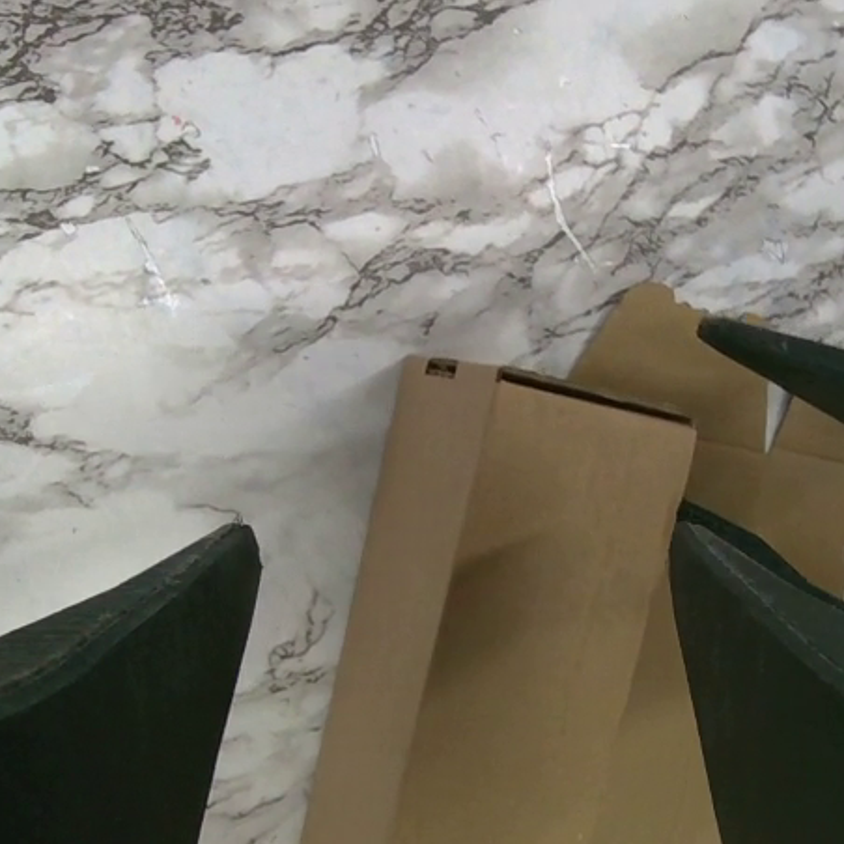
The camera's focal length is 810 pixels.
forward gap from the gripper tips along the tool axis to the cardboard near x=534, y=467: 2.5 cm.
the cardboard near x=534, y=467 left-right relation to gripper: Right.
